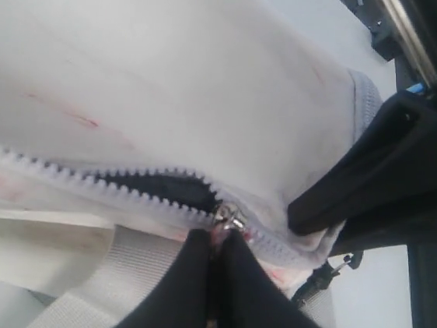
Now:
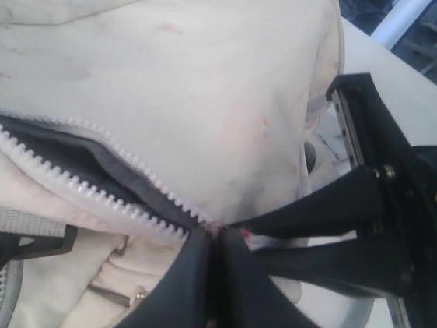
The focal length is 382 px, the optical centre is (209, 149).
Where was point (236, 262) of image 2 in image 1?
on the gripper
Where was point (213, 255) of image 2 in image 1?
on the gripper
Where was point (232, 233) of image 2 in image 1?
on the gripper
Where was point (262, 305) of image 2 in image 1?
on the gripper
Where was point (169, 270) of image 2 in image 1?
on the gripper
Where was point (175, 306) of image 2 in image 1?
on the gripper
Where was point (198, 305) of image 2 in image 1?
on the gripper
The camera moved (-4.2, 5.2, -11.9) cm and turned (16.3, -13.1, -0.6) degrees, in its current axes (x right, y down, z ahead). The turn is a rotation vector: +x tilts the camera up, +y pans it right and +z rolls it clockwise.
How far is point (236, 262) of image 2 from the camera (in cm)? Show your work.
Match in image 1: it moves with the camera, so can't triangulate
Depth ≈ 9.3 cm
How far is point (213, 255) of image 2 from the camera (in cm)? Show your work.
Match in image 1: it moves with the camera, so can't triangulate
Depth ≈ 10.1 cm
